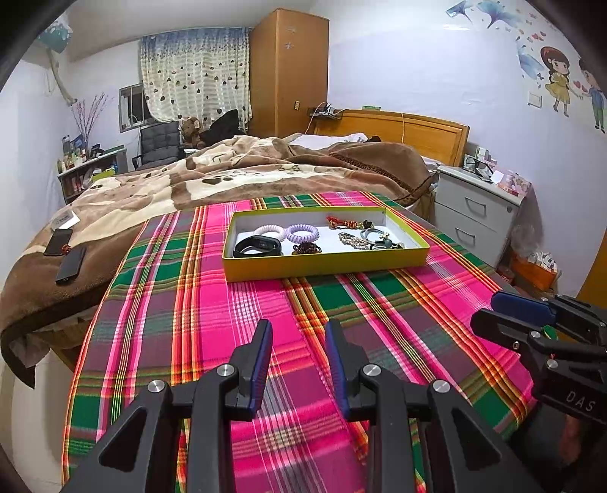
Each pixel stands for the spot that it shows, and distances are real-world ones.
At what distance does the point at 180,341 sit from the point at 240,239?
20.8cm

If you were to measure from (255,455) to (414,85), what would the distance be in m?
1.87

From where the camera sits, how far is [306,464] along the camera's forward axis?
11.5 cm

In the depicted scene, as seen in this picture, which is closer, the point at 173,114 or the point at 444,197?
the point at 444,197

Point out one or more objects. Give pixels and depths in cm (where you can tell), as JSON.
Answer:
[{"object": "shallow yellow-green box", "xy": [326, 266], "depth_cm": 28.5}, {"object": "white spiral hair tie", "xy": [269, 229]}, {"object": "gold chain", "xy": [351, 240]}, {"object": "red ornament", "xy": [342, 222], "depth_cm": 40.1}, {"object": "plaid tablecloth", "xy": [213, 303], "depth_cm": 24.3}, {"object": "dark bead bracelet", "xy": [306, 248]}]

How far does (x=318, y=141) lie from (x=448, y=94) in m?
1.03

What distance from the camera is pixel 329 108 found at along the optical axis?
1767 mm

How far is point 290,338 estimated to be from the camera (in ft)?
0.69

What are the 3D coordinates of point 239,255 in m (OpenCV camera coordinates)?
(-0.081, -0.012, 0.301)

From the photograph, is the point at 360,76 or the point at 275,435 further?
the point at 360,76

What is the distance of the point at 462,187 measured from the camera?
763mm

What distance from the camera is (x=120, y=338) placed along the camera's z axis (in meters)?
0.19

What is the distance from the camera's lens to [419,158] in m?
0.87

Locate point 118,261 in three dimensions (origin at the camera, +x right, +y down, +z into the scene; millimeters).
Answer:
(-434, -9, 431)

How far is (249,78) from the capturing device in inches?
78.44

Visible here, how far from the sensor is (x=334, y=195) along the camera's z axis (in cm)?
56.2

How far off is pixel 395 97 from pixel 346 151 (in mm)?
818

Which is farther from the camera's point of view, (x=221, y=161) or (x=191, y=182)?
(x=221, y=161)
